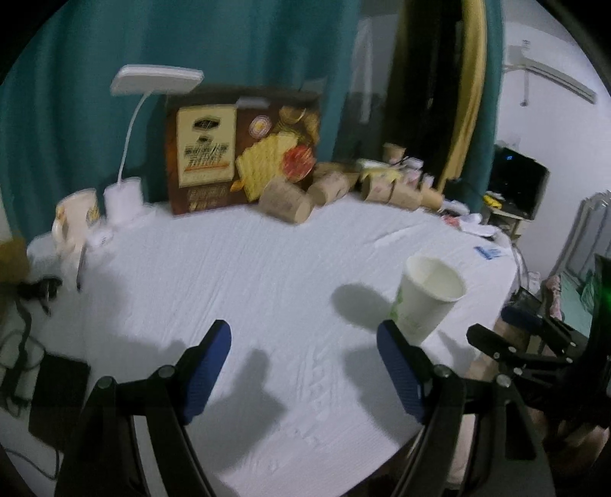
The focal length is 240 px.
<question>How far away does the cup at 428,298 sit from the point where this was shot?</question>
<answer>0.188 meters.</answer>
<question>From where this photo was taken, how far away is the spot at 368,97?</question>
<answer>1.198 meters.</answer>
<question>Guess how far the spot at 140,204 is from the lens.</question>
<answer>0.403 meters.</answer>
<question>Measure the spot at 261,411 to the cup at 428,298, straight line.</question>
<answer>0.174 meters.</answer>
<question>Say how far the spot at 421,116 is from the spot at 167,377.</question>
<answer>1.417 meters.</answer>
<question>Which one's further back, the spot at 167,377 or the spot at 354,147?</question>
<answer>The spot at 354,147.</answer>
